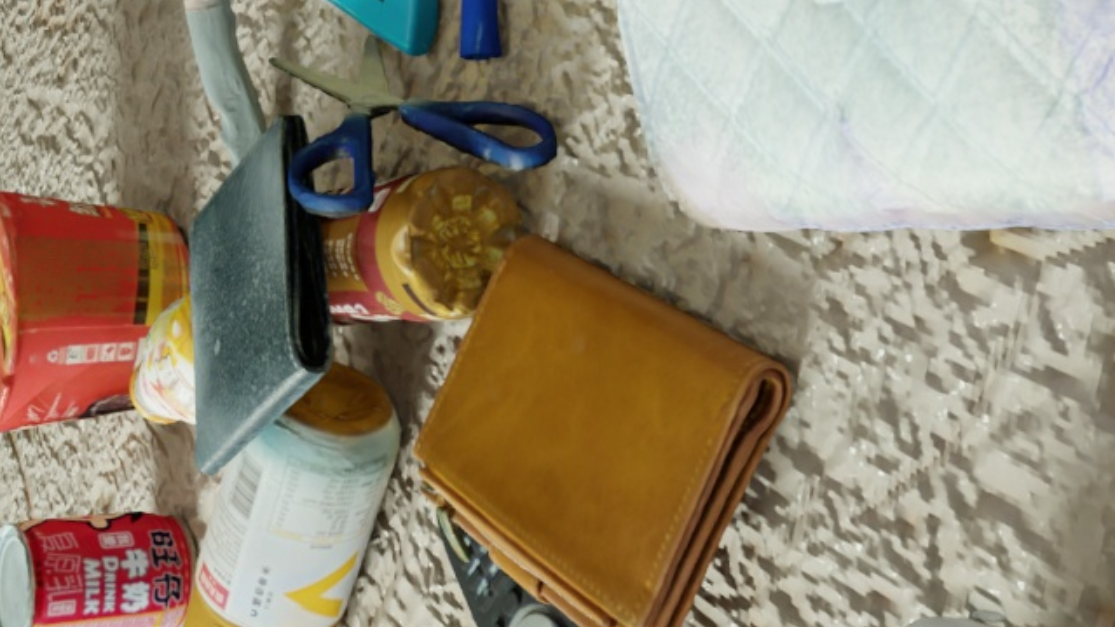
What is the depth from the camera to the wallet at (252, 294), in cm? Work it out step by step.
Edge pixels: (297, 116), (207, 473)
Real size across the line of sight ≈ 14.9 cm
Apparent size = sqrt((297 - 207)^2 + (473 - 116)^2) = 368 px
Focal length ≈ 1600 px
Depth = focal length * real size / apparent size = 1600 * 14.9 / 368 = 64.8 cm
